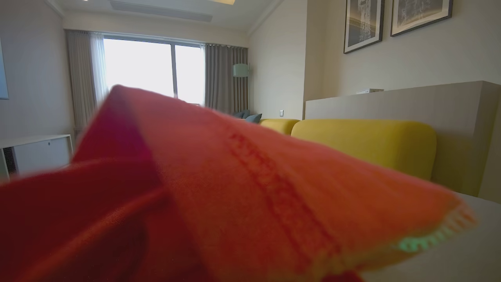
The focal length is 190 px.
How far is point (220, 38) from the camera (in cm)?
356.9
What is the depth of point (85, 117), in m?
2.948
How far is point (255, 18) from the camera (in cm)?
320.2
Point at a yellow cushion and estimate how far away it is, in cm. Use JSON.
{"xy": [393, 144], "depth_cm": 94.2}
